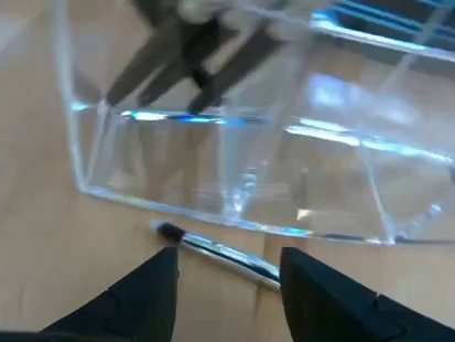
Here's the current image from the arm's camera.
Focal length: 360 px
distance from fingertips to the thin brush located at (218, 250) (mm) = 25
